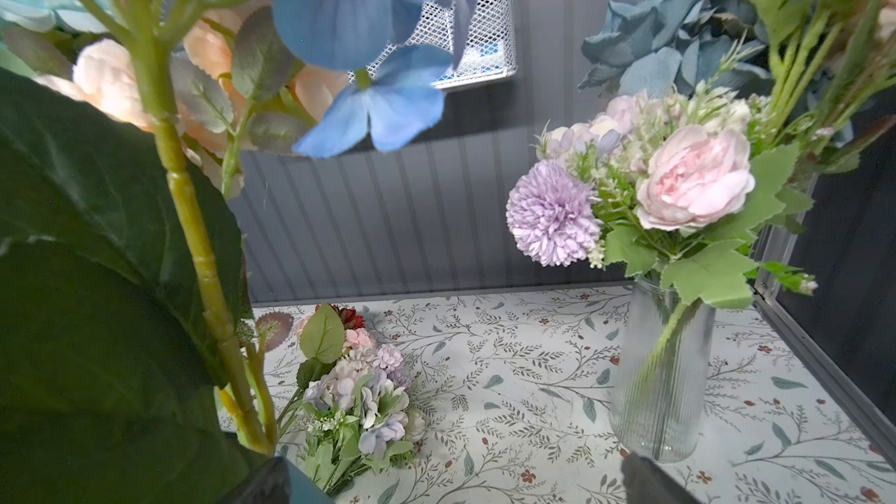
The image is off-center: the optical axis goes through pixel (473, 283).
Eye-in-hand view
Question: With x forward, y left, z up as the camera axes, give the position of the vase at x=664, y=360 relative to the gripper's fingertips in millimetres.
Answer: (213, -187, -16)

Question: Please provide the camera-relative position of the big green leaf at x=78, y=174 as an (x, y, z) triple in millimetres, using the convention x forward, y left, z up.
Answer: (110, 124, 33)

